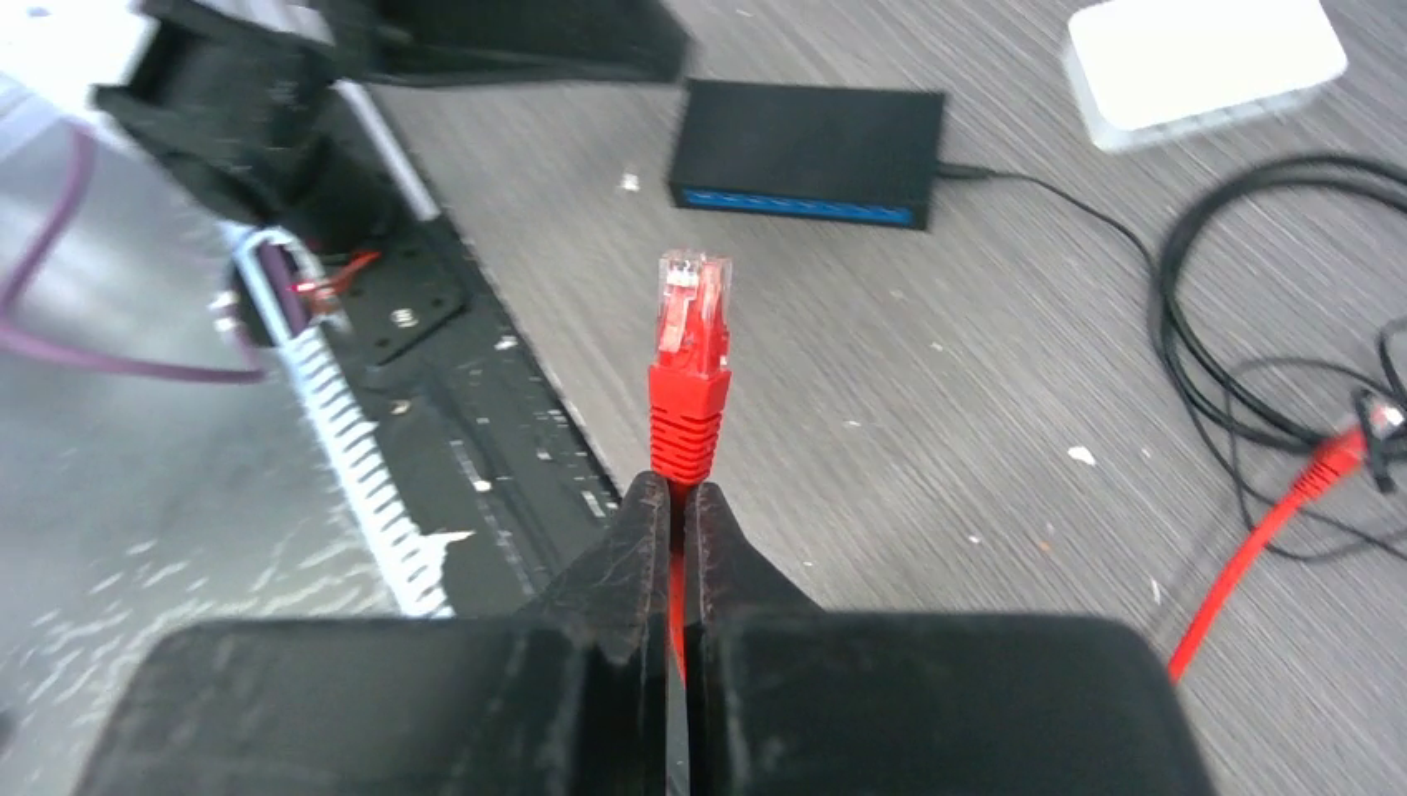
[request] Work out how long the black box at (818, 153) is.
[reply] 135 millimeters
[request] For a two-finger grasp, how wide is the black box at (818, 153)?
[reply] 70 millimeters
